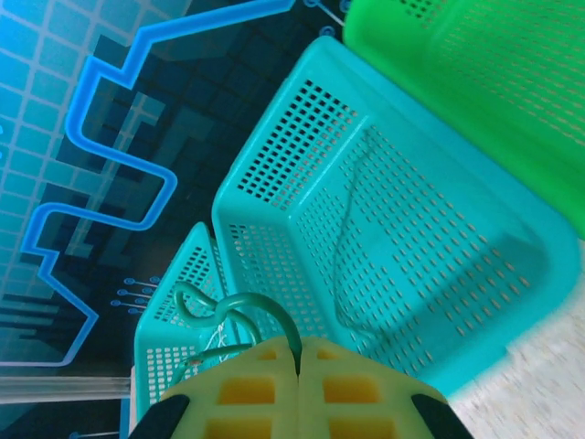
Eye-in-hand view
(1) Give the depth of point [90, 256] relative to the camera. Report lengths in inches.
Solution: It's about 22.7 inches away.
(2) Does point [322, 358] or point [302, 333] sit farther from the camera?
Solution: Point [302, 333] is farther.
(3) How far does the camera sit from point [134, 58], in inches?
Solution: The depth is 15.1 inches.
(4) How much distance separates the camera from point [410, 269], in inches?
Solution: About 13.4 inches.
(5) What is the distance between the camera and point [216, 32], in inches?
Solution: Maybe 15.1 inches.
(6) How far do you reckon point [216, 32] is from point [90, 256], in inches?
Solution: Roughly 16.0 inches in a straight line.
